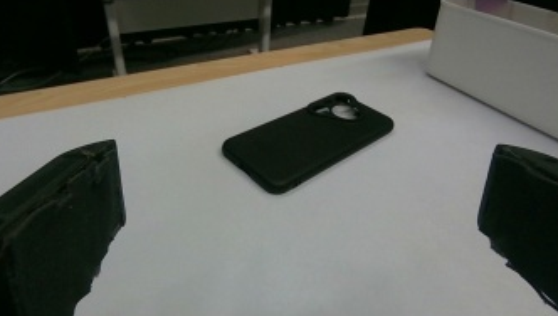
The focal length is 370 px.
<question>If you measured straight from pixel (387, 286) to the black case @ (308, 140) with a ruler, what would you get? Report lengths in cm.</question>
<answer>14.4 centimetres or so.</answer>
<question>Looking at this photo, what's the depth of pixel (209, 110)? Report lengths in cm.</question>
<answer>Roughly 37.6 centimetres from the viewpoint.</answer>
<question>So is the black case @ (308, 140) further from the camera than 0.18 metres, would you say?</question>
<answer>Yep.</answer>
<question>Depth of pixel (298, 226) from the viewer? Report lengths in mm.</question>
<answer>About 260 millimetres.</answer>
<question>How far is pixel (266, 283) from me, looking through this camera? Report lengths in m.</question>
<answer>The camera is 0.222 metres from pixel (266, 283).</answer>
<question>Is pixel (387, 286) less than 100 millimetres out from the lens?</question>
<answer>Nope.</answer>
